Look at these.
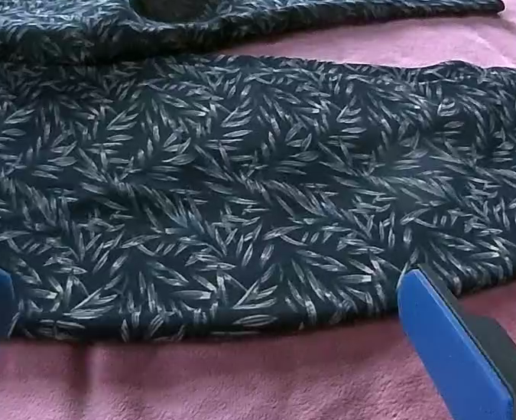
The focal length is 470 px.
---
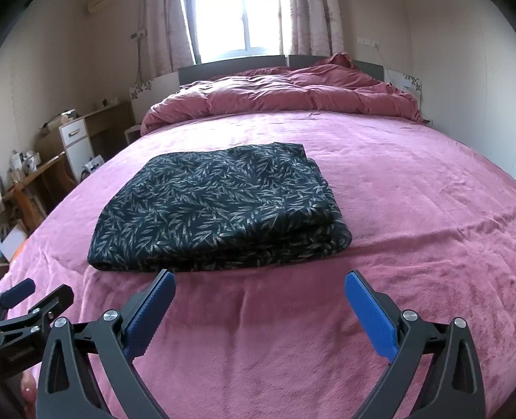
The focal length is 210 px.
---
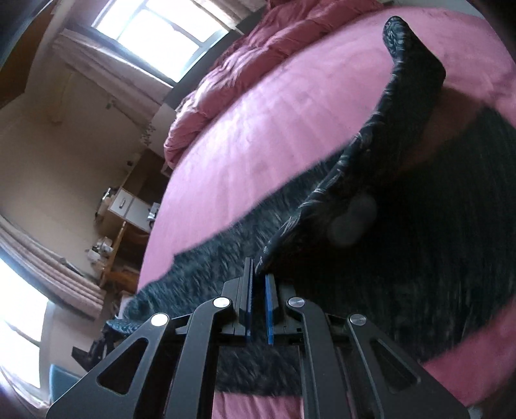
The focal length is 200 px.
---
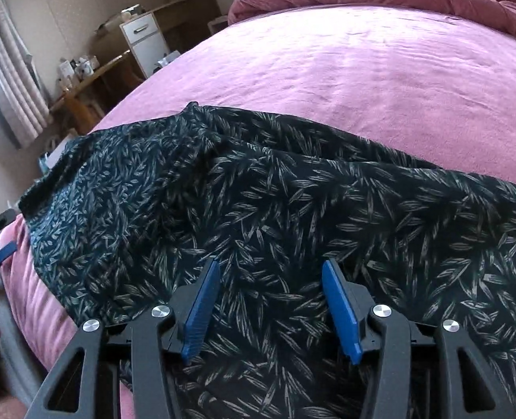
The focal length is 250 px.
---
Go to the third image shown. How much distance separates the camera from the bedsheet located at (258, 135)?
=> 0.457 metres.
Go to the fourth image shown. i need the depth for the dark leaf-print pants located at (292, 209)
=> 0.151 metres.
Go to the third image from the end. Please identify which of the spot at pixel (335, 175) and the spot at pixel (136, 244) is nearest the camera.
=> The spot at pixel (136, 244).
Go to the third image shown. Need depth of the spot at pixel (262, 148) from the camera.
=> 0.406 metres.
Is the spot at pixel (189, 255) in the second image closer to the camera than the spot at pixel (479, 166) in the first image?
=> Yes.
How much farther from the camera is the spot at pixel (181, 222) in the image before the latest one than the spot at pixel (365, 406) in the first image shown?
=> 0.367 metres.
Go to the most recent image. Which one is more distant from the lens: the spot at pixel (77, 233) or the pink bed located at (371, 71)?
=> The pink bed located at (371, 71).
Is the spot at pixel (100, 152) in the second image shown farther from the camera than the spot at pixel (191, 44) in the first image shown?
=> Yes.
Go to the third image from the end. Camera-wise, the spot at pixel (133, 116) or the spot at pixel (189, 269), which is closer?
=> The spot at pixel (189, 269).
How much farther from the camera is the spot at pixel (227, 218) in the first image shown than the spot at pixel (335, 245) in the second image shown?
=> 0.030 metres.
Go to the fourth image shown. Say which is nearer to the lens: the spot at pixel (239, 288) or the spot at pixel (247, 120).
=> The spot at pixel (239, 288).
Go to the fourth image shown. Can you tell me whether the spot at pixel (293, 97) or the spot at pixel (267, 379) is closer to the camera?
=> The spot at pixel (267, 379).
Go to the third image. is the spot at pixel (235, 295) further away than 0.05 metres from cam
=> Yes.
